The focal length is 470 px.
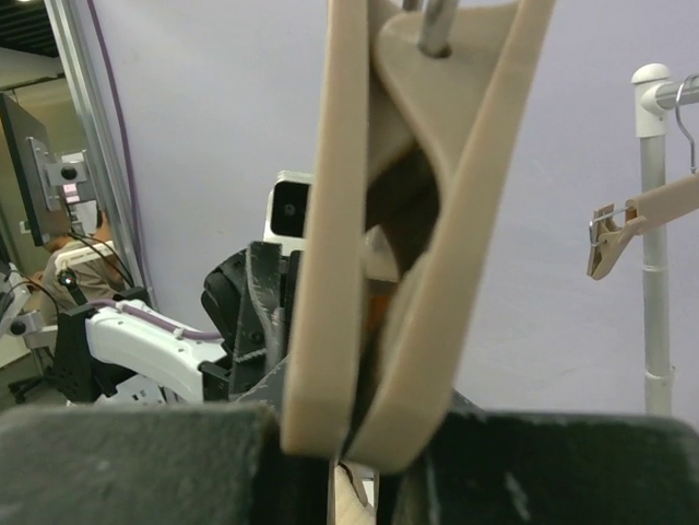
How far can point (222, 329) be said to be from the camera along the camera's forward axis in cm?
40.7

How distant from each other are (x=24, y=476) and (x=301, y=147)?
72.8cm

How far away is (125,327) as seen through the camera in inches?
19.32

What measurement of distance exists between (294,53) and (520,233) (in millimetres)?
428

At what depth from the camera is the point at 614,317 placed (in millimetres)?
696

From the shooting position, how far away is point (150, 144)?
2.589 feet

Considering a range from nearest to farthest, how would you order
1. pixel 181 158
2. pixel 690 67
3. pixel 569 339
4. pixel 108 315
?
pixel 108 315
pixel 690 67
pixel 569 339
pixel 181 158

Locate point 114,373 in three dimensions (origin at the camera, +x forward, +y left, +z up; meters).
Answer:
(0.546, 0.270, -0.127)

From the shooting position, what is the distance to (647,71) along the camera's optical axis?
1.372 ft

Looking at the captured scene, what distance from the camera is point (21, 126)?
686 millimetres

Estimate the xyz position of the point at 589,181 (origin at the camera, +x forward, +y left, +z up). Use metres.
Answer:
(0.656, -0.339, 0.115)

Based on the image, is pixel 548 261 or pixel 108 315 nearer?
pixel 108 315

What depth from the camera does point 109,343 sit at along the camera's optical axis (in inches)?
19.89

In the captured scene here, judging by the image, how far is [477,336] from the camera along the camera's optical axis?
0.751m

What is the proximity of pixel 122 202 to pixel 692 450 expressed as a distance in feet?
2.906

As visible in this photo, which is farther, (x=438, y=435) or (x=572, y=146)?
(x=572, y=146)

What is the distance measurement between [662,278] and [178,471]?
527 mm
